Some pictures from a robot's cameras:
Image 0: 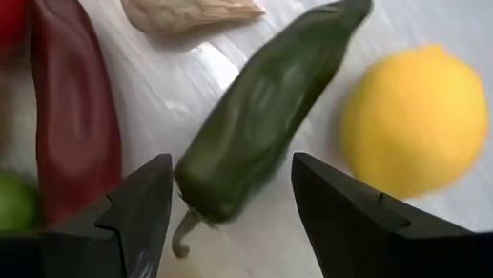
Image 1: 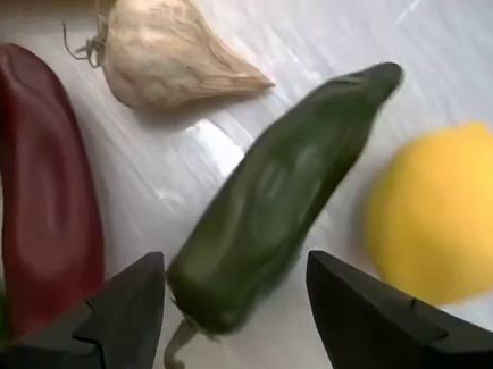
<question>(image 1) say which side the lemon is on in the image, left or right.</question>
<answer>Right</answer>
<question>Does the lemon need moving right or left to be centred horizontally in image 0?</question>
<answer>Left</answer>
